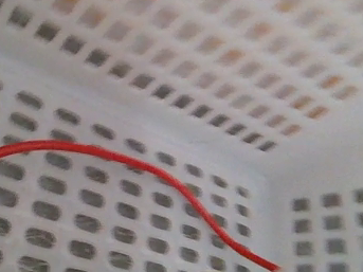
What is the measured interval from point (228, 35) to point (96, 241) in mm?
87

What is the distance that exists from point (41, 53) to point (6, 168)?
0.045 metres

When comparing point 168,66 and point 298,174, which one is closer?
point 168,66

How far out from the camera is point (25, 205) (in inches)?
5.13

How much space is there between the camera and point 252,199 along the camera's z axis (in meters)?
0.204

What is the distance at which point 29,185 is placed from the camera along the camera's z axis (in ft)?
0.437

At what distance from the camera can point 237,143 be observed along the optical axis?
0.200m

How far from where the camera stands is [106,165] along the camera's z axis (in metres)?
0.157

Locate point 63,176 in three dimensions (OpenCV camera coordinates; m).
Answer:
(-0.042, 0.015, 0.143)

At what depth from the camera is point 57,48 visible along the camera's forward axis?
15.0 centimetres

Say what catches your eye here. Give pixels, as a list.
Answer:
- single red cable (45, 145)

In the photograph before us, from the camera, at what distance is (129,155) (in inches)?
6.51

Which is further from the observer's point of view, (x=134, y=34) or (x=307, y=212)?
(x=307, y=212)

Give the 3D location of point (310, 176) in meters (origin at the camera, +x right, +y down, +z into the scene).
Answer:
(0.061, 0.019, 0.208)

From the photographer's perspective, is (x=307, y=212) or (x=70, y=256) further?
(x=307, y=212)

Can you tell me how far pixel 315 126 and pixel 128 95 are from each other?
0.285 feet

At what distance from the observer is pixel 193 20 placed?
0.148 m
